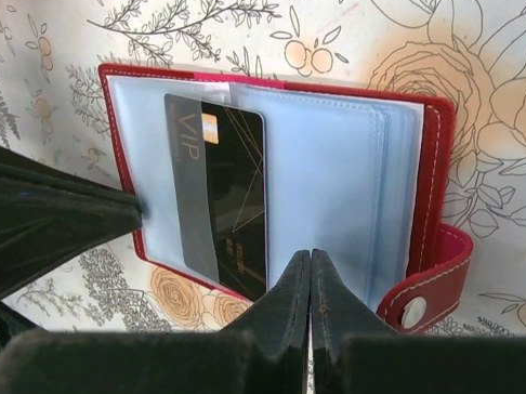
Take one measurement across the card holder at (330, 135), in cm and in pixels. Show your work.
True size ≈ 8.2 cm
Opposite edges: (271, 283), (294, 83)
Size in pixels = √((294 - 271)² + (283 - 83)²) = 201 px
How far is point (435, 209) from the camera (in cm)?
13.7
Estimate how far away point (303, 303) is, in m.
0.096
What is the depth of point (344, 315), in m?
0.088
